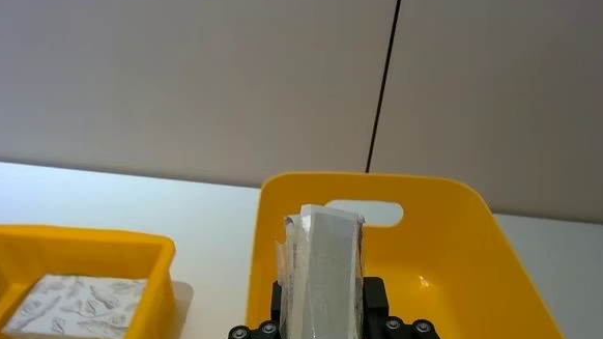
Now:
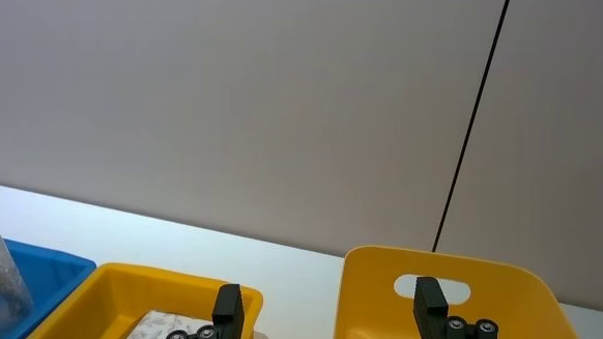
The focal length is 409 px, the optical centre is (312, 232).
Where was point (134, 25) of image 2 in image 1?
out of view
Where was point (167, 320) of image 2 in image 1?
[66, 284]
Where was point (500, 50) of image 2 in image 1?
out of view
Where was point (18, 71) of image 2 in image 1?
out of view
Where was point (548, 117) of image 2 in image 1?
[477, 7]
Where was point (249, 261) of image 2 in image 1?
[166, 205]
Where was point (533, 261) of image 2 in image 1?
[467, 174]
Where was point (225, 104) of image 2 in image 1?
[101, 16]
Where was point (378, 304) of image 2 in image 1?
hidden
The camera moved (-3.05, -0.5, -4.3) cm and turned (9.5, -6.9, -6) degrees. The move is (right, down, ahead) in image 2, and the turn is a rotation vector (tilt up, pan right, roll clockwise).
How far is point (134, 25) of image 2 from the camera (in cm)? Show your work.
In image 1: out of view, so can't triangulate
Depth: about 45.1 cm
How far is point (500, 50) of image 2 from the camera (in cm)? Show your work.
In image 1: out of view, so can't triangulate
Depth: about 37.5 cm
